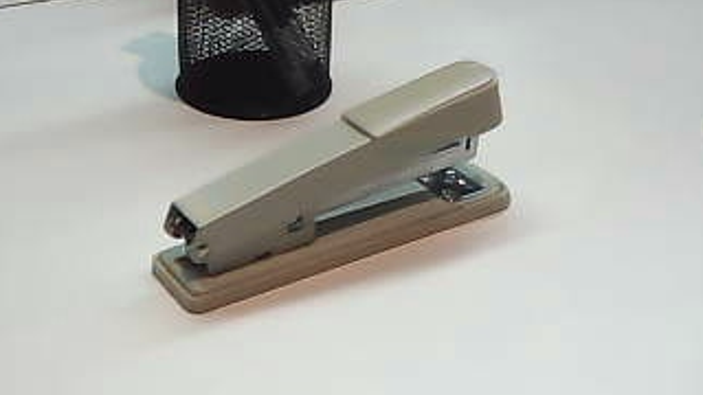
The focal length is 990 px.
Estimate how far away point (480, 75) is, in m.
0.404
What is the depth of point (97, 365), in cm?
34.2
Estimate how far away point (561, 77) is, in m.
0.549
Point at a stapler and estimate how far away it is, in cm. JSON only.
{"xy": [383, 178], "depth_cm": 39.4}
